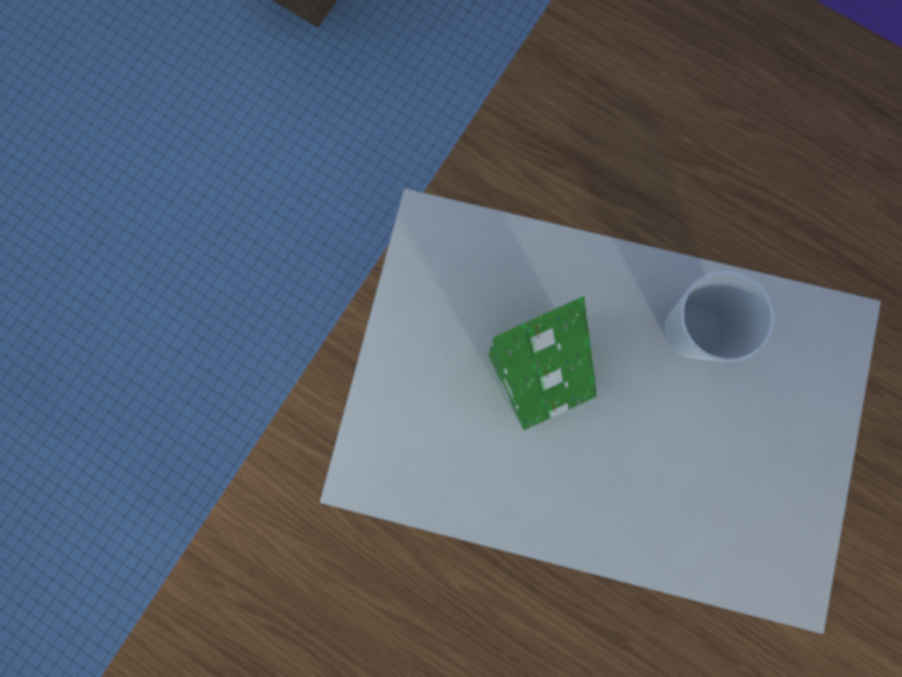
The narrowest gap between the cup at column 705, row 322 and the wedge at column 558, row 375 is 3.3 inches.
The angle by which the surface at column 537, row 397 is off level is 58 degrees.
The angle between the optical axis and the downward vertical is 7 degrees.
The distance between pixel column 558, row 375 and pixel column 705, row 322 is 7.2 inches.
